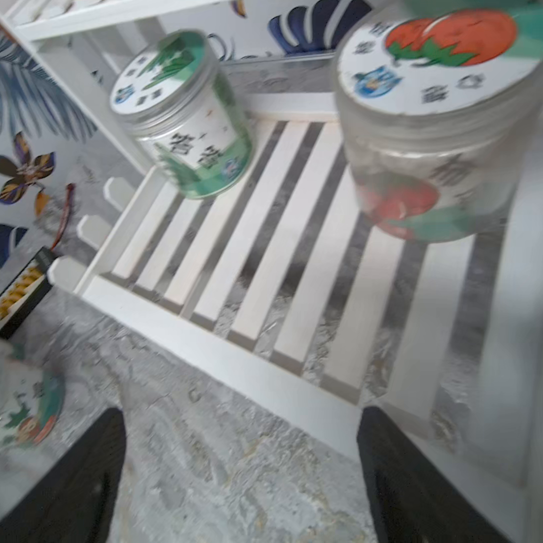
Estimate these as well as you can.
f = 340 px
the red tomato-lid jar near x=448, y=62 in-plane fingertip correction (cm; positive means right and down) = [+7.7, -8.6]
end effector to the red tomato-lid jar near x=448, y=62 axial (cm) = 8.2
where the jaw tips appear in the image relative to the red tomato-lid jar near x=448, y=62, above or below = below
